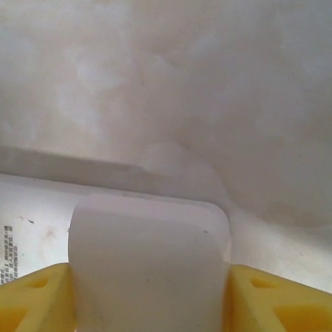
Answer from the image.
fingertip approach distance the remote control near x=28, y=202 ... 38 millimeters
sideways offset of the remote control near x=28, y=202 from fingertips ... 42 millimeters left
